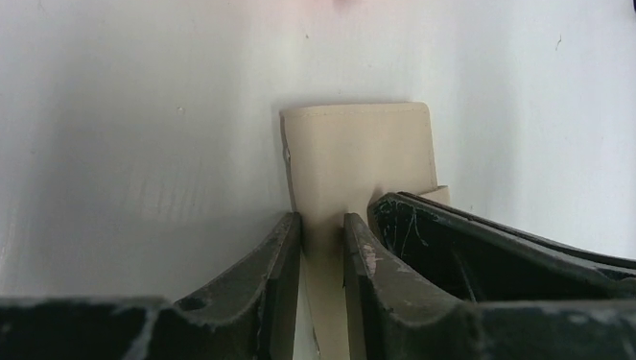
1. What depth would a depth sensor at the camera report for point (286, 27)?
15.4 cm
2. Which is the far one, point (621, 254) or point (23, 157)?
Point (621, 254)
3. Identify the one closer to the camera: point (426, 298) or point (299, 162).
Point (426, 298)
